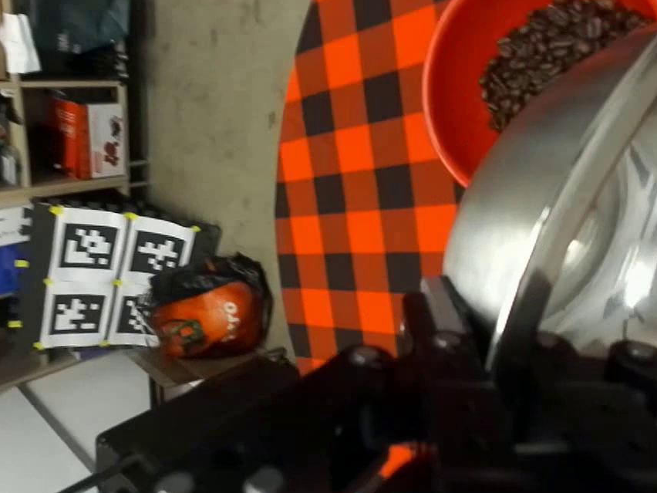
Question: How far back from the lens is the point at (x=293, y=332)? (in feet)
Answer: 2.2 feet

Question: Depth check: which is nearer the camera, the point at (x=428, y=362) or the point at (x=54, y=22)?
Answer: the point at (x=428, y=362)

Question: So how far away from us is the point at (x=207, y=106) in this picture? (in feet)
Answer: 7.0 feet

